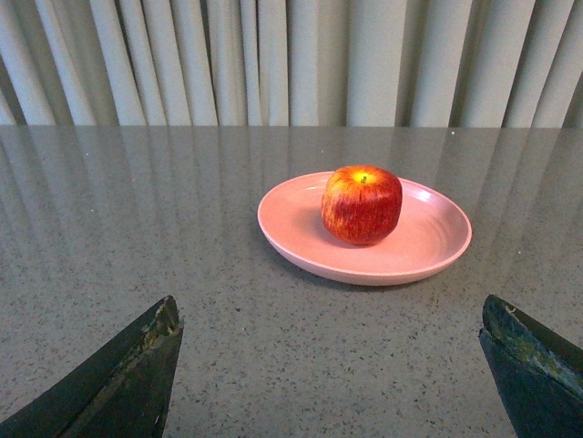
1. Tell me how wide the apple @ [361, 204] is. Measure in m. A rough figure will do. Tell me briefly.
The width across the apple @ [361, 204] works out to 0.07 meters.
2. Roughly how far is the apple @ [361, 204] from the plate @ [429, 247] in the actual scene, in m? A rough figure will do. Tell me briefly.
The 3D distance between the apple @ [361, 204] and the plate @ [429, 247] comes to 0.09 meters.
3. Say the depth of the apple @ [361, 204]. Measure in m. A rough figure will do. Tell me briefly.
The apple @ [361, 204] has a depth from the camera of 0.29 meters.
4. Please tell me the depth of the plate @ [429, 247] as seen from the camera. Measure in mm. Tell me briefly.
The plate @ [429, 247] is at a depth of 329 millimeters.
